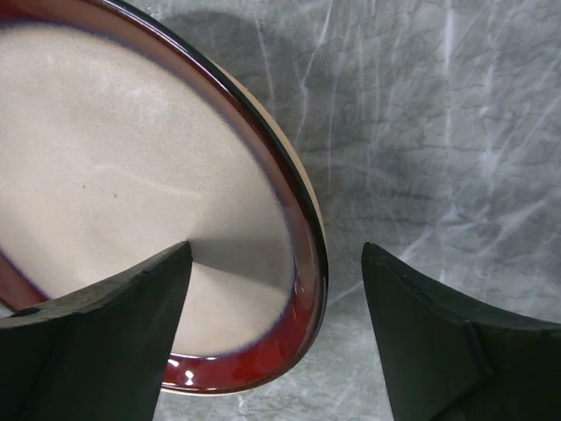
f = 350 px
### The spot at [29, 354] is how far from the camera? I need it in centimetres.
approximately 5.7 centimetres

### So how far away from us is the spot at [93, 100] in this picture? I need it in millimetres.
approximately 117 millimetres

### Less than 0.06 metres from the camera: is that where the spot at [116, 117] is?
no

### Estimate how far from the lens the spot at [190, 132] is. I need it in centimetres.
approximately 11.3 centimetres

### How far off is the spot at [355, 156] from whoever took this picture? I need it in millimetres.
approximately 155 millimetres

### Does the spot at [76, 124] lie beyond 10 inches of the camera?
no

